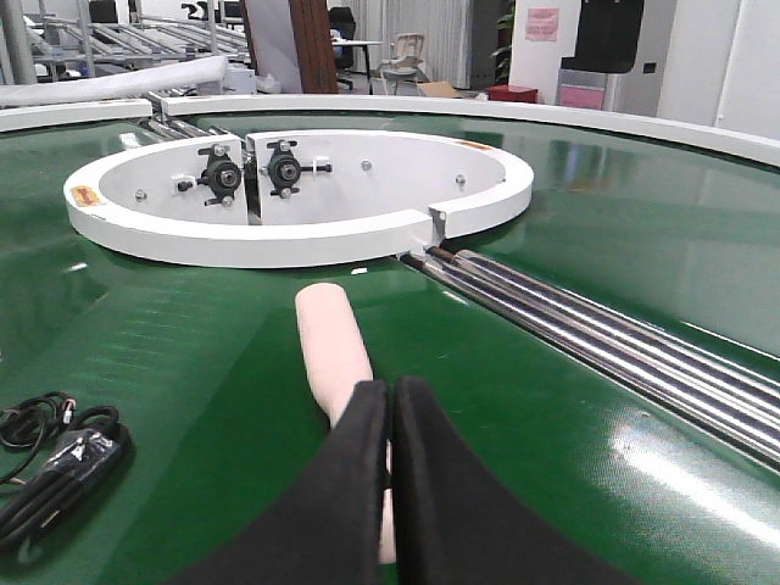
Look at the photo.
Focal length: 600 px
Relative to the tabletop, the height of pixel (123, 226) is 3.6 cm.
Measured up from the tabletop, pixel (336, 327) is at 5.7 cm.
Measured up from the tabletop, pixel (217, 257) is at 1.6 cm.
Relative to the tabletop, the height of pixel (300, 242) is 3.3 cm.
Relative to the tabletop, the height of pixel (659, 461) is 0.0 cm.
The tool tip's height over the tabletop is 17.1 cm.
